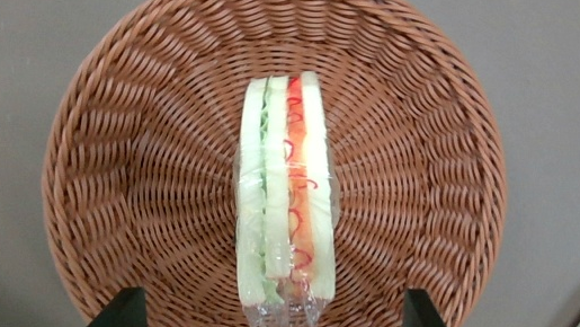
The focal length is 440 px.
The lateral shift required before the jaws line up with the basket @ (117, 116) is 115 millimeters left.
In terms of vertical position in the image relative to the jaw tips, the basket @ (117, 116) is further up.
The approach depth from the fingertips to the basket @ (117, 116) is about 138 millimeters.
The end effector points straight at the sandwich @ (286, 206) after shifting 0 millimeters right and 15 millimeters up.
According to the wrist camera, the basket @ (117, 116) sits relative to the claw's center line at 56 millimeters up.
